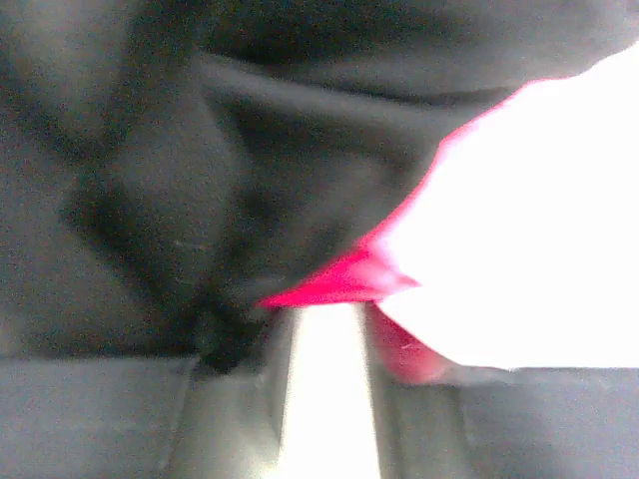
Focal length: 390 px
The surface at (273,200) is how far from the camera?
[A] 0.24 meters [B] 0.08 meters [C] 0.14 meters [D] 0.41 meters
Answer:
B
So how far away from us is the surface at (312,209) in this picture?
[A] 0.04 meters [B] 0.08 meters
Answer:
B
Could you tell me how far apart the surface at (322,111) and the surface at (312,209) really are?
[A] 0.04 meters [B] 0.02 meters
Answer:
B
